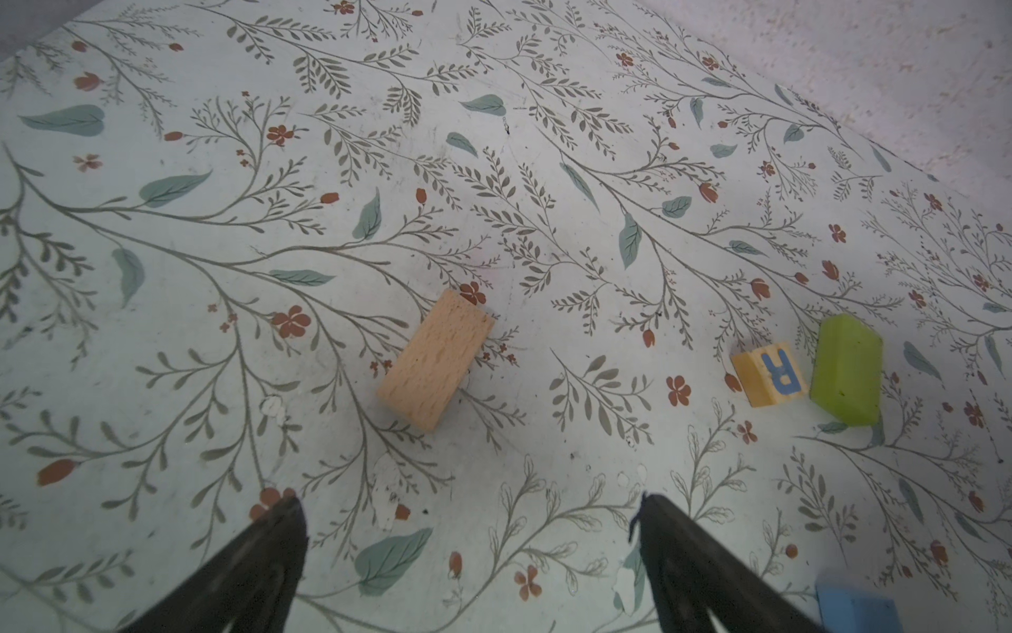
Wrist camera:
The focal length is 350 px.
Q: Approaching the lime-green block at [845, 392] to sweep it over to the tan block at [419, 385]: come at it from the right or left, in camera terms?
A: right
Q: If a tool must reach the tan block at [419, 385] from the side not facing the lime-green block at [845, 392], is that left or right, from the camera's view?
A: left
